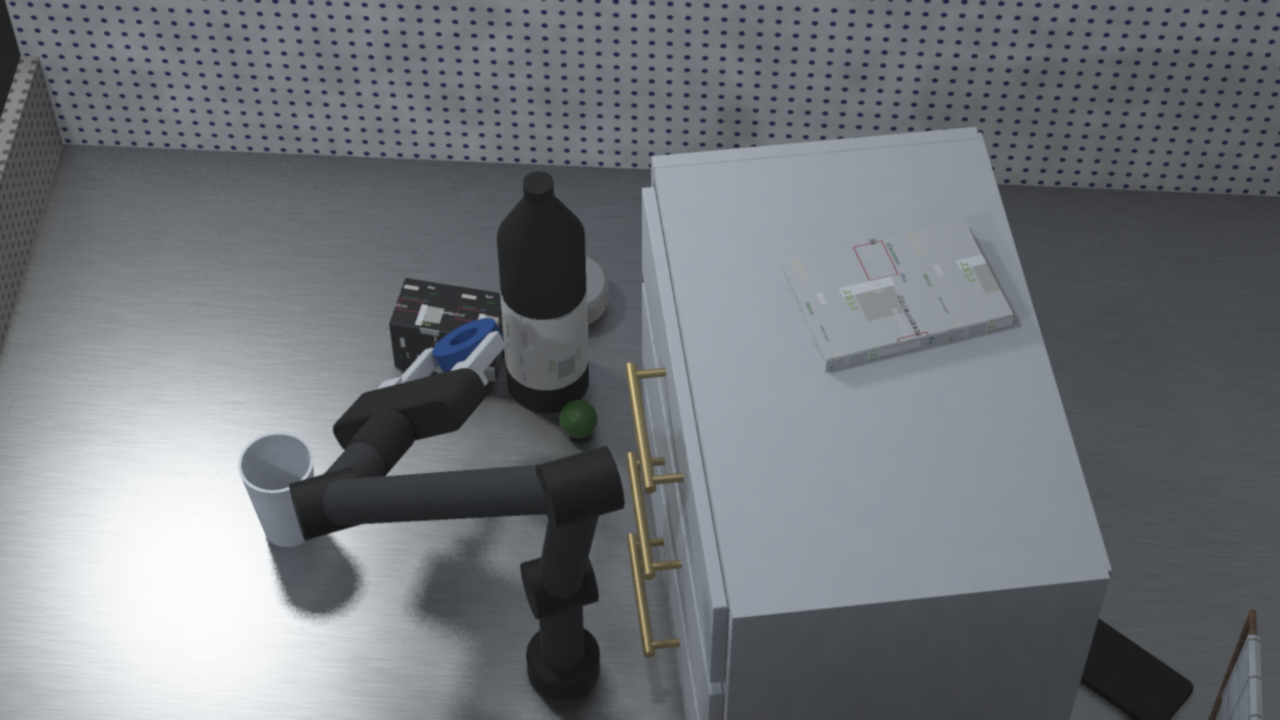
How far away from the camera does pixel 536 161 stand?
8.843 feet

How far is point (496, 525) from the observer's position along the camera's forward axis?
238.5 centimetres

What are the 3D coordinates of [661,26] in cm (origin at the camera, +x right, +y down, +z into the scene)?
(2.3, -35.9, 251.8)

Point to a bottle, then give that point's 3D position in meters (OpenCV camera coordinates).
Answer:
(543, 299), at (-0.096, -0.060, 2.328)

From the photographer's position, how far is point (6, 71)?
145.26 inches

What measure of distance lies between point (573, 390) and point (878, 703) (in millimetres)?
624

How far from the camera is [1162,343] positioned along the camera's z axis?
8.311ft

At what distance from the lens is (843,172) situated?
2.12 m

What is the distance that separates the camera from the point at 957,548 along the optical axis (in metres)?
1.87

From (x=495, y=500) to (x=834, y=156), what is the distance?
0.46 metres

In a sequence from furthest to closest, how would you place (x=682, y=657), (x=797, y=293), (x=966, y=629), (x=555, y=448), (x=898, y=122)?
(x=898, y=122)
(x=555, y=448)
(x=682, y=657)
(x=797, y=293)
(x=966, y=629)

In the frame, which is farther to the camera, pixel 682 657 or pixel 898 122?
pixel 898 122

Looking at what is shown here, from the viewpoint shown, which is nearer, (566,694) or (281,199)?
(566,694)

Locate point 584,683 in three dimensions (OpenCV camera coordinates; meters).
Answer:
(-0.053, 0.310, 2.242)

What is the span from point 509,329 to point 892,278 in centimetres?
51.2

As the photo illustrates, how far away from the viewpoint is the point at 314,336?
254.0 centimetres

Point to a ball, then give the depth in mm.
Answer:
[578, 418], 2425 mm

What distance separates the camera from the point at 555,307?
7.680 feet

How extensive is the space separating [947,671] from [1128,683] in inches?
15.64
